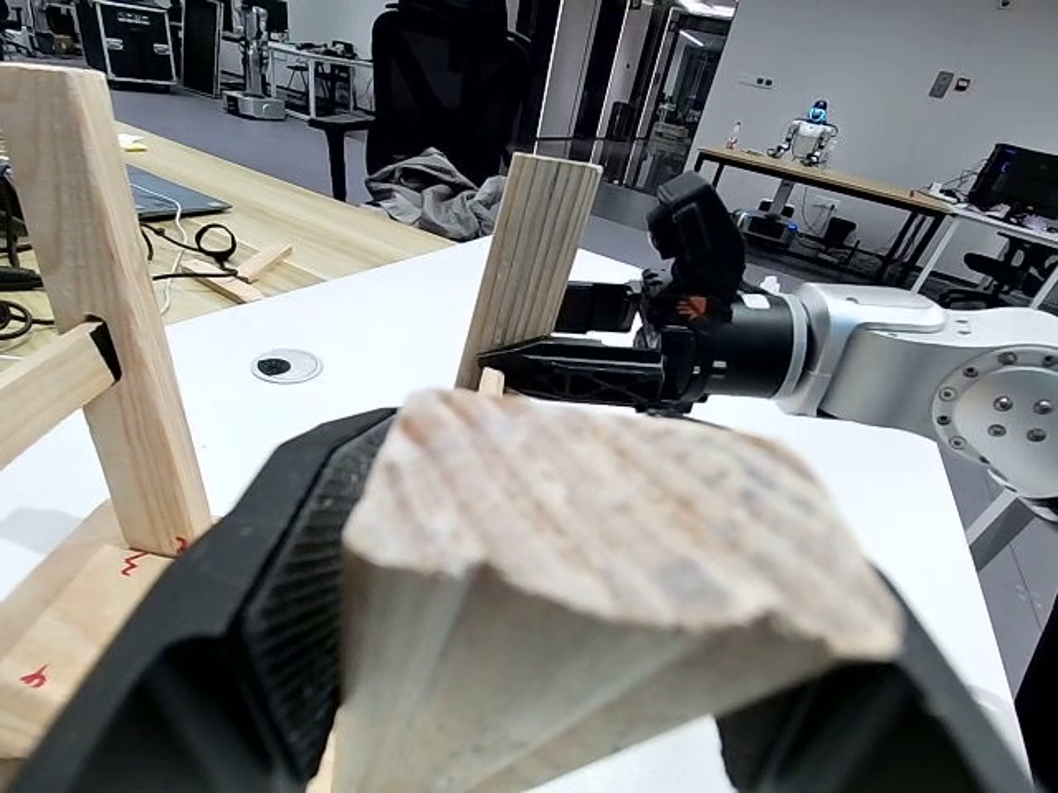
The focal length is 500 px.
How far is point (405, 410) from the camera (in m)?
0.06
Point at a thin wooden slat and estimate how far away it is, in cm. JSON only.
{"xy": [57, 116], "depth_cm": 14.9}
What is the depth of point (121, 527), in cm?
23.7
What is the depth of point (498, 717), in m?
0.06
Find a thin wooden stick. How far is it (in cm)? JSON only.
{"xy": [549, 194], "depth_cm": 18.7}
